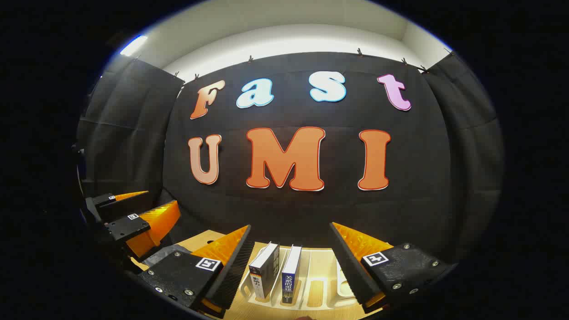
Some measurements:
Q: What's the depth to pixel column 385, row 92, in cm? No need to be exact. Return JSON.
A: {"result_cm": 54}
Q: From the viewpoint of this shot, is pixel column 317, row 145 under 50cm away? Return JSON.
A: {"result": false}
Q: By what amount is pixel column 198, row 200 deeper than pixel column 328, row 195, in cm? No need to be exact. Return JSON.
A: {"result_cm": 17}
Q: What depth would a depth sensor at the camera report for pixel column 217, row 207, in cm? No need to be exact. Return JSON.
A: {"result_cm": 76}
Q: I'd like to know the distance between pixel column 260, row 90 and pixel column 198, row 200. (in cm) No need to be exact. Return JSON.
A: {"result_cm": 84}
Q: Straight-line distance, pixel column 286, row 247 to pixel column 217, row 207, in cm? No need to be exact. Return JSON.
A: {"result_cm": 47}
